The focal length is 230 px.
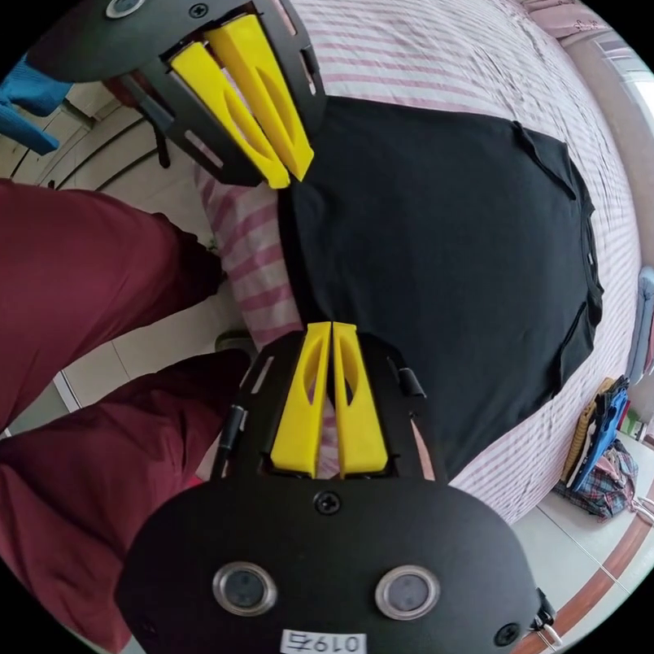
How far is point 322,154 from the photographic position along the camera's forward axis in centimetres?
16.6

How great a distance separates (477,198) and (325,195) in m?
0.177

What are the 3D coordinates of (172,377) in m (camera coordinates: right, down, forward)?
(-0.282, 0.092, 0.352)

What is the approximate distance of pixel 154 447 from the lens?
0.714ft

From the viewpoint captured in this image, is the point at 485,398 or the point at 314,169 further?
the point at 485,398

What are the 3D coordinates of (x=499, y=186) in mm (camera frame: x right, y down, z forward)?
(216, -177, 204)

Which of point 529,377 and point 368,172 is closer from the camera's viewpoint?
point 368,172

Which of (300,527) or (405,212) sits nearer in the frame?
(300,527)

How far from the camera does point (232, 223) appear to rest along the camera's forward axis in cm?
19.5

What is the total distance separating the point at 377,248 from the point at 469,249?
0.369 feet

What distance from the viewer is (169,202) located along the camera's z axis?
0.632 meters

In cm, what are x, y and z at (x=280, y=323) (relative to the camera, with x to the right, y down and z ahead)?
(-4.3, -0.4, 20.8)

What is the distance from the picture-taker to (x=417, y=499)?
4.3 centimetres

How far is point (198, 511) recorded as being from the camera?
0.129ft

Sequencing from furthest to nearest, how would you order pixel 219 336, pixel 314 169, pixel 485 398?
pixel 219 336 > pixel 485 398 > pixel 314 169

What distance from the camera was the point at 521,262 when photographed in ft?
0.756

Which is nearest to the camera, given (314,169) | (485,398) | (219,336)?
(314,169)

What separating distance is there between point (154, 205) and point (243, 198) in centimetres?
78.8

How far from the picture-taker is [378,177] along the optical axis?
17.8 cm

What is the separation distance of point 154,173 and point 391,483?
40.77 inches

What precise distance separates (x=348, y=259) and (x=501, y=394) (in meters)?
0.301

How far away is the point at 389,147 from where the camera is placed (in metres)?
0.174

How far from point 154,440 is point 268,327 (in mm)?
226
